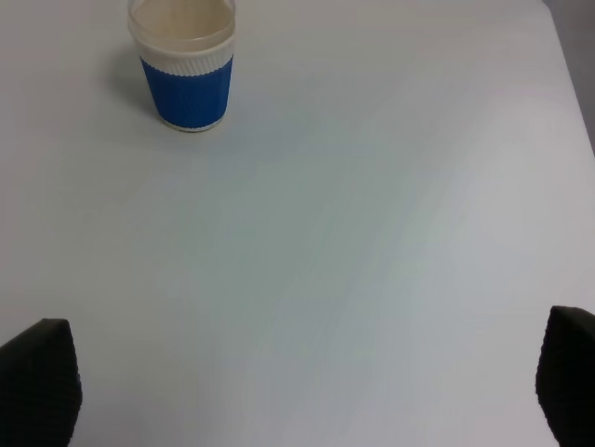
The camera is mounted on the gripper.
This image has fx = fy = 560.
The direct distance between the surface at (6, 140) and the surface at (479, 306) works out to 0.30 meters.
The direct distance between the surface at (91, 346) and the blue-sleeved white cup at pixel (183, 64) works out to 0.16 meters.
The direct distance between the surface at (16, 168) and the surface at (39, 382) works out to 0.27 meters.
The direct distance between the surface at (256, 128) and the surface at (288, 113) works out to 0.03 meters.
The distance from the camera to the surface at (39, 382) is 0.10 meters.
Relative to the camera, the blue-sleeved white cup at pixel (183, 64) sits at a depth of 0.32 meters.
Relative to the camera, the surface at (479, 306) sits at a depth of 0.32 meters.
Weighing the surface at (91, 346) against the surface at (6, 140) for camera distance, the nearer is the surface at (91, 346).
